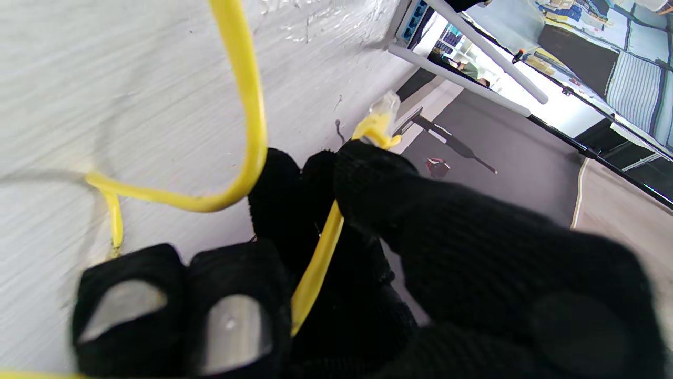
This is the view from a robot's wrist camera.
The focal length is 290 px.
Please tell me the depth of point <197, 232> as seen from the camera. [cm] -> approximately 28.8 cm
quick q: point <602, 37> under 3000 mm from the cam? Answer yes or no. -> yes
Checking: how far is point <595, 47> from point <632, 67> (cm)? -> approximately 20.8 cm
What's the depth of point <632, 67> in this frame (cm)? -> approximately 148.6 cm
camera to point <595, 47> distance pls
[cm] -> approximately 153.0 cm
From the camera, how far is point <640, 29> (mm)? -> approximately 1685 mm
